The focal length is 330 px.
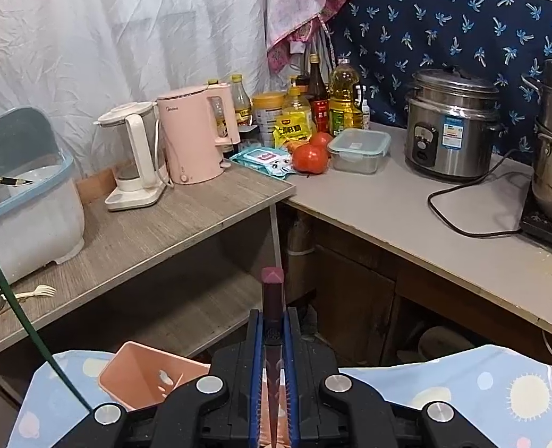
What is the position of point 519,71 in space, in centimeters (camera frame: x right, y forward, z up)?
(69.4, 67.4, 44.7)

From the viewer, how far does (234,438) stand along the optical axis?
0.059 meters

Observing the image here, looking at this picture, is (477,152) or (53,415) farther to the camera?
(477,152)

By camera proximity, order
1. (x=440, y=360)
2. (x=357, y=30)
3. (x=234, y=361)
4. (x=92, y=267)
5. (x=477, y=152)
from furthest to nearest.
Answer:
(x=357, y=30), (x=477, y=152), (x=92, y=267), (x=440, y=360), (x=234, y=361)

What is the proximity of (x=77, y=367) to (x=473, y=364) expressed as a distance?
0.559 m

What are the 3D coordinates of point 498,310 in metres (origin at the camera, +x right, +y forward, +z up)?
(0.422, 0.507, -0.158)

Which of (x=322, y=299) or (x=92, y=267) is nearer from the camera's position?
(x=92, y=267)

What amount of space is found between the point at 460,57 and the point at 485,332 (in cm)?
79.0

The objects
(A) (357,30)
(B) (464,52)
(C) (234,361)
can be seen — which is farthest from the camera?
(A) (357,30)

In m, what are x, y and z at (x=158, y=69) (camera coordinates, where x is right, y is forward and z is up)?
(-0.330, 0.820, 0.442)

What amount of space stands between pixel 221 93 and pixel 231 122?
7.6cm

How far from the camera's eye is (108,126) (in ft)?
2.196

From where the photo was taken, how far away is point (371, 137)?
867mm

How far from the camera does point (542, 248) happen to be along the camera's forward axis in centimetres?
50.1

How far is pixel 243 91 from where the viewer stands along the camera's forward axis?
3.252 ft

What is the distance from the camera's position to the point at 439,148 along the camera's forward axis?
713mm

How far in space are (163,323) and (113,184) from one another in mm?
414

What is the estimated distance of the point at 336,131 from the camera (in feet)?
3.250

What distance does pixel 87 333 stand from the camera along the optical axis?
81.9 centimetres

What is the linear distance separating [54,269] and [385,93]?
1179mm

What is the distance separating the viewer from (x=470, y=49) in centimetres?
75.8

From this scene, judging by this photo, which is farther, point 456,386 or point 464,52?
point 464,52

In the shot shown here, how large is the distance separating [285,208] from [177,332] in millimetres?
449
